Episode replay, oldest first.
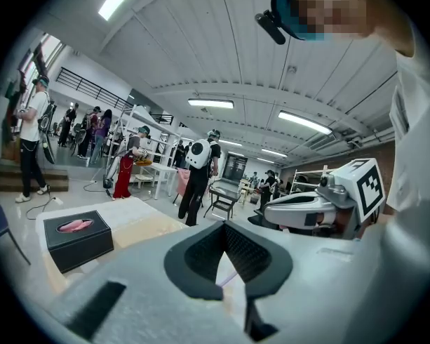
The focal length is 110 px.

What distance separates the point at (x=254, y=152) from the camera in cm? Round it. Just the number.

468

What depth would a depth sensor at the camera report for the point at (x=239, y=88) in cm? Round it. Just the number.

177

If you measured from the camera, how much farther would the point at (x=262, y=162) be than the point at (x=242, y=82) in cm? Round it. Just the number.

304

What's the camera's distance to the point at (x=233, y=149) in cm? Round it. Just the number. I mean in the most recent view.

481

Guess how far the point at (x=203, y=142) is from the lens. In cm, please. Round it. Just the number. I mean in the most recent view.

148

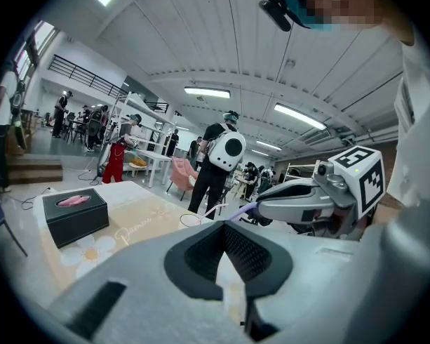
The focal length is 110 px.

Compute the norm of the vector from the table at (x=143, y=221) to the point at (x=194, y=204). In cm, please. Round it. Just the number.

107

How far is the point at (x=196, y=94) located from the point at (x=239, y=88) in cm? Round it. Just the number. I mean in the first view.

131

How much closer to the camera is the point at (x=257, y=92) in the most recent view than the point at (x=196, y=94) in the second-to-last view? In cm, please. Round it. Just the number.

50

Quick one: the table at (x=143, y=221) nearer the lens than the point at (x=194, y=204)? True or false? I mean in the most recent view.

True.

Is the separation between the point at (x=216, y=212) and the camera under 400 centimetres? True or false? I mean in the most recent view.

True.

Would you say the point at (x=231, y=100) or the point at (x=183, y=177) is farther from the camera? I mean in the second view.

point at (x=231, y=100)

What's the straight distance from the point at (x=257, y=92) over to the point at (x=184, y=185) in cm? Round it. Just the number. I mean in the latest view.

271

